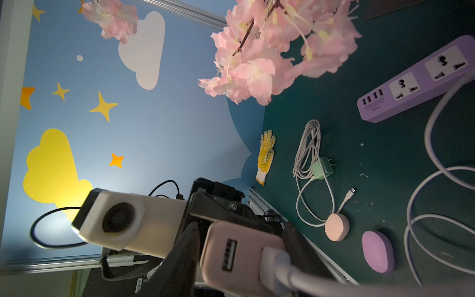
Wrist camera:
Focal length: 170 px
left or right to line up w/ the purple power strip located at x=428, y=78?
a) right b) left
a
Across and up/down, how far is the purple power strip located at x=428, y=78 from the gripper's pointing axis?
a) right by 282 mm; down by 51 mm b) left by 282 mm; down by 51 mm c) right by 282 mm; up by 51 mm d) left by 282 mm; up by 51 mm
c
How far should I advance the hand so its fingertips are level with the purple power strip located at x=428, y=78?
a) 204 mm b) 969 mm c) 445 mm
a
